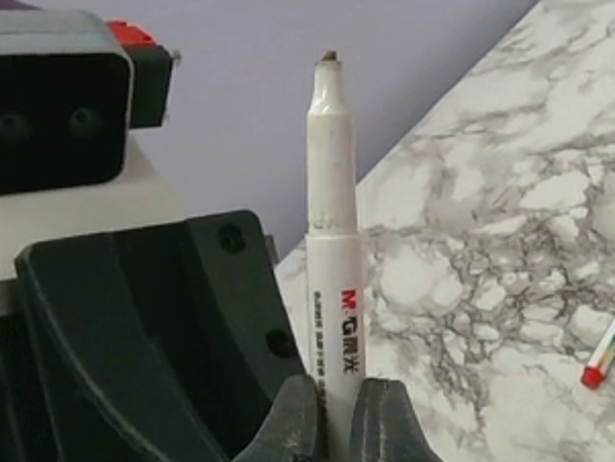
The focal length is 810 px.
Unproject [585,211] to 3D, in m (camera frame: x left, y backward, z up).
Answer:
(-0.181, -0.513, 0.013)

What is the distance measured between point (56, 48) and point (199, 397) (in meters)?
0.092

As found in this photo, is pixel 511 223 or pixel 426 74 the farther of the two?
pixel 426 74

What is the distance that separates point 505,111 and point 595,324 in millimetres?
306

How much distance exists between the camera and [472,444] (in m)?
0.424

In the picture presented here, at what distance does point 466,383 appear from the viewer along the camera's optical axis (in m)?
0.465

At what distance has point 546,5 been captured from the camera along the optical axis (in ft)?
2.666

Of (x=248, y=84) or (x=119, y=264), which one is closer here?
(x=119, y=264)

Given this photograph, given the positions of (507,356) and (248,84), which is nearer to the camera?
(507,356)

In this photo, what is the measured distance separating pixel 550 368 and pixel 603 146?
7.94 inches

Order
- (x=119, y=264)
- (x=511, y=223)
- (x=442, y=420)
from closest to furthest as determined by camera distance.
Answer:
(x=119, y=264) < (x=442, y=420) < (x=511, y=223)

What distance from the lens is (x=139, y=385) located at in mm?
181

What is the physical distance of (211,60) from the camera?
744mm

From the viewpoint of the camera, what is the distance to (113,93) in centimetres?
21.7

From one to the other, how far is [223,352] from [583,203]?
1.261ft

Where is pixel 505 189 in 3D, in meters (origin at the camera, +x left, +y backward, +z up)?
(-0.150, -0.600, 0.031)

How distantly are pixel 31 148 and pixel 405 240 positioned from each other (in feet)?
1.487

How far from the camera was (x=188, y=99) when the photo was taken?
74.2cm

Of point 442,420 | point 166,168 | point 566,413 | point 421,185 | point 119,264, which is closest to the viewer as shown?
point 119,264

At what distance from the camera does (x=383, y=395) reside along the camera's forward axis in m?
0.127

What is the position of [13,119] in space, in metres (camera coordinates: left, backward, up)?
(0.072, -0.207, 0.027)

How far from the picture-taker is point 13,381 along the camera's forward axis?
20.6 centimetres

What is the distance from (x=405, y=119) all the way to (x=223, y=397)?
25.94 inches
